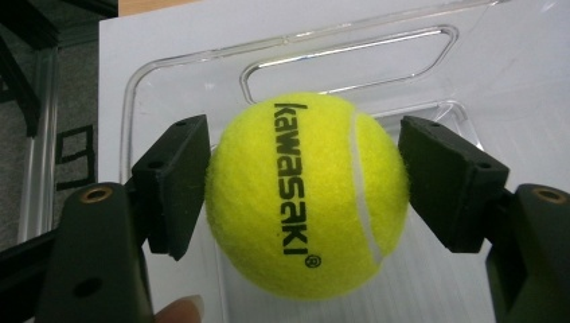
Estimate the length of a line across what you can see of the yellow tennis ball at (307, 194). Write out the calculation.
True size: about 5.3 cm
Edge pixels: (307, 93), (307, 298)
Size in pixels = 298 - 93 = 205 px
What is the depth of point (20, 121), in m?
0.944
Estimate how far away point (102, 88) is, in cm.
19.1
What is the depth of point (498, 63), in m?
0.176
